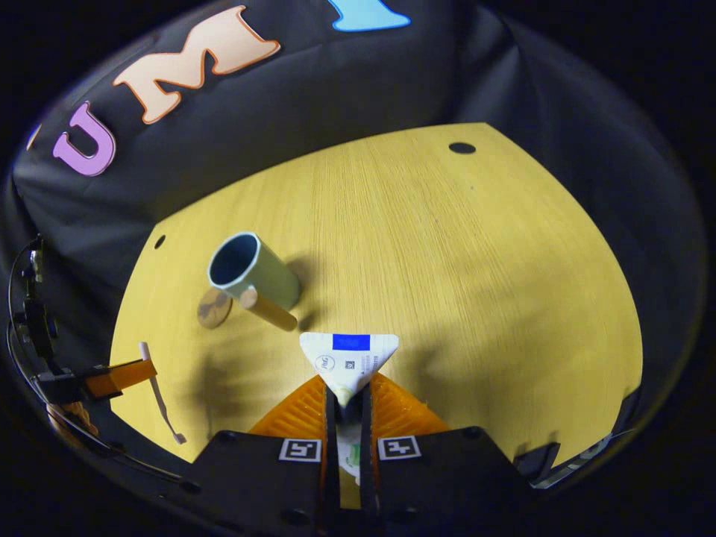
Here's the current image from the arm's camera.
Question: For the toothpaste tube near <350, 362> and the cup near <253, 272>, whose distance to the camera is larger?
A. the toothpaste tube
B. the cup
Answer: B

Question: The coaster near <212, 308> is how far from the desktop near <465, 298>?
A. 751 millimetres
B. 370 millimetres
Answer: B

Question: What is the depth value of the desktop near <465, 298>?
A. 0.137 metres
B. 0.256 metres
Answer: B

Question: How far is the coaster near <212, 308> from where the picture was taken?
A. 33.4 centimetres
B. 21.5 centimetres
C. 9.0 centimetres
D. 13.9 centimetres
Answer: A

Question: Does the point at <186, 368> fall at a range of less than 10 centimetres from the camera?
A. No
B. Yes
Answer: A

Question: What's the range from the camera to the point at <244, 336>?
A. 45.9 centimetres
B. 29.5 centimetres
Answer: B

